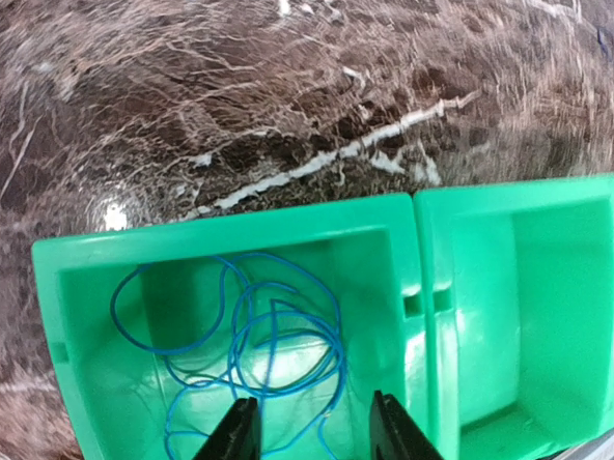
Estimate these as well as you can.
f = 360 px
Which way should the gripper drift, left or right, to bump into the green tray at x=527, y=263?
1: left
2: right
2
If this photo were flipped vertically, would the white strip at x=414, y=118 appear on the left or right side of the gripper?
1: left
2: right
2
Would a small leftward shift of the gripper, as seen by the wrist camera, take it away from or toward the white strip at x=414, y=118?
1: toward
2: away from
2
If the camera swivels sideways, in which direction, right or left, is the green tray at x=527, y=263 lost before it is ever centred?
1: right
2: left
2
